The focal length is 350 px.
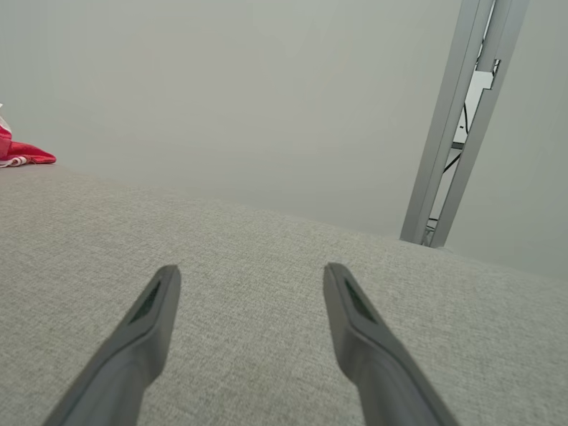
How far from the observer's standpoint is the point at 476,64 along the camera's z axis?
479 mm

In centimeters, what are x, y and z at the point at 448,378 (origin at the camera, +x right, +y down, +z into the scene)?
(6.5, 6.5, 14.0)

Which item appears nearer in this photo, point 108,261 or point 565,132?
point 108,261

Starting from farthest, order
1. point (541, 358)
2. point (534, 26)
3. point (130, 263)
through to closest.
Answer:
point (534, 26) > point (130, 263) > point (541, 358)

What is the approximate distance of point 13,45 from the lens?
0.712m

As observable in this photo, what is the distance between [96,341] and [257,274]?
3.53 inches

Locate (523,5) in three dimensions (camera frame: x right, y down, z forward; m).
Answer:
(0.274, -0.238, 0.445)

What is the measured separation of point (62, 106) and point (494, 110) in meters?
0.786

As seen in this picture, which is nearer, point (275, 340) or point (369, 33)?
point (275, 340)

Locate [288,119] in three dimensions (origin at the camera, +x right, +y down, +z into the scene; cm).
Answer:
(0.5, -14.6, 57.2)

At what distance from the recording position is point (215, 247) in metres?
0.221

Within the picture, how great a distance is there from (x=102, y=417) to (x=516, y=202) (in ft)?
1.872

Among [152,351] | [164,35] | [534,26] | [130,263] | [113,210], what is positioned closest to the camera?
[152,351]

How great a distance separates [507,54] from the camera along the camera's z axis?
18.31 inches

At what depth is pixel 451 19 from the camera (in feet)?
1.530

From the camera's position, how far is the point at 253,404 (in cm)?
11.5

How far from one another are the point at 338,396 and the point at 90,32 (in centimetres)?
75.6

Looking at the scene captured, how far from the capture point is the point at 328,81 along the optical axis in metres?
0.536

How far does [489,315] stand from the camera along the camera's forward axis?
19.0cm

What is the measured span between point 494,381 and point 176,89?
621 mm

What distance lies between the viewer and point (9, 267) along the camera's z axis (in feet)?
0.566

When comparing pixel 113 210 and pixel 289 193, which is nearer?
pixel 113 210

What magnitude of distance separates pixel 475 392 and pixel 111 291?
0.532 ft
